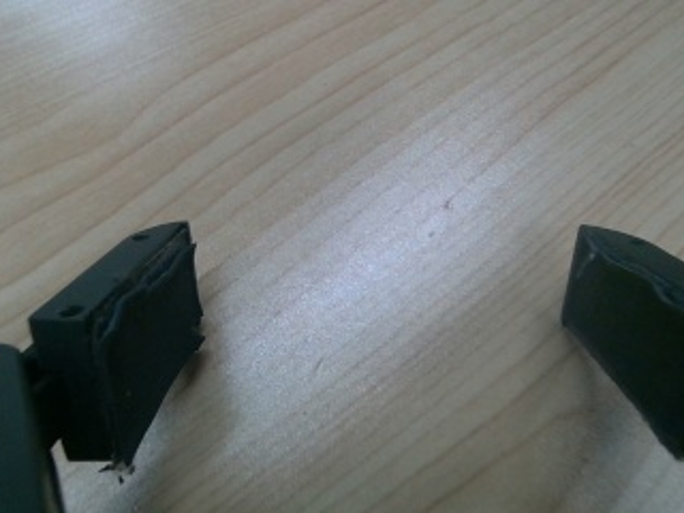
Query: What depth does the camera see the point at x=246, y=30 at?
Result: 5.5 in from the camera.
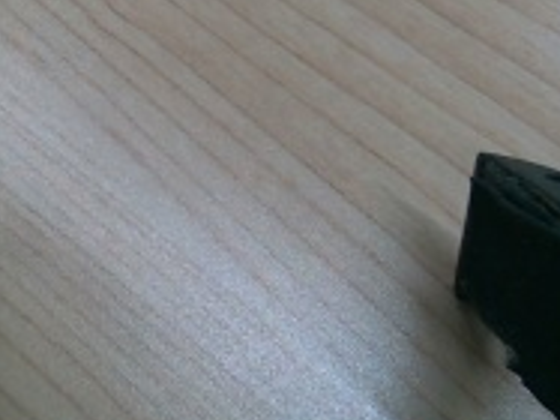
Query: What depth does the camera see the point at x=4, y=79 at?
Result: 4.4 in from the camera.
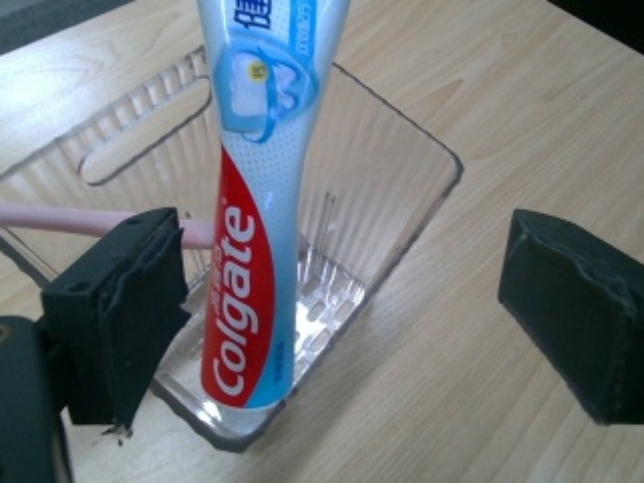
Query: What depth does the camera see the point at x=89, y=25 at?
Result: 12.1 in from the camera.
